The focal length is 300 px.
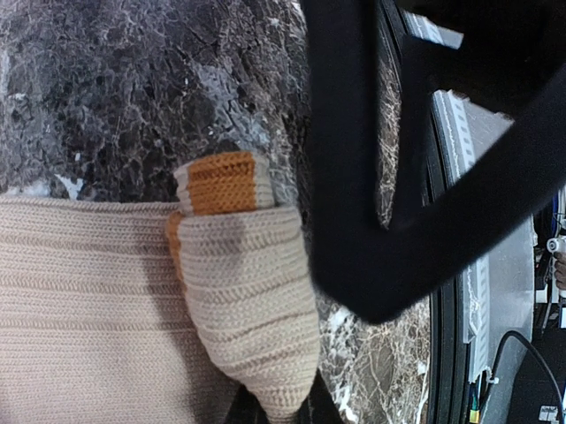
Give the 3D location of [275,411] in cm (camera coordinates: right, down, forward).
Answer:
(0.0, 4.8, 6.3)

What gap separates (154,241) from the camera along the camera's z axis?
0.081 meters

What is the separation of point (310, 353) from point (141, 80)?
0.316 ft

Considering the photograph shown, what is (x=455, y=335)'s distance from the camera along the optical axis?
0.637ft

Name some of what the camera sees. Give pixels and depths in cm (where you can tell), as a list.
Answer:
- tan ribbed sock [247, 291]: 6.7 cm
- orange band [221, 181]

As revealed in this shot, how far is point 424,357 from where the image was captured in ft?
0.537

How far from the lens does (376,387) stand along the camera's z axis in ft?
0.440

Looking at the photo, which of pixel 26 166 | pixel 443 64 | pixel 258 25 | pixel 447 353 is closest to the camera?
pixel 26 166

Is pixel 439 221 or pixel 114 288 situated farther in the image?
pixel 114 288

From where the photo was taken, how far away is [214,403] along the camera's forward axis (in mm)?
68

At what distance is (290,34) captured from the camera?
0.127 meters

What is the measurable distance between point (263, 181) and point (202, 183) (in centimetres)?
1.4

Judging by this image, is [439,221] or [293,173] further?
[293,173]

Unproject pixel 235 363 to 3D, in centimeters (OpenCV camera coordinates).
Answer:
(-1.0, 3.6, 6.7)

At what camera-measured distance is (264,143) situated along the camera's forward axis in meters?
0.111

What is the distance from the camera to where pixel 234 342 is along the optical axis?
0.219 feet

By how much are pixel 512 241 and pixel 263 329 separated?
16.17 inches

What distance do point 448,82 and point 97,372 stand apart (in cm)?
14.2
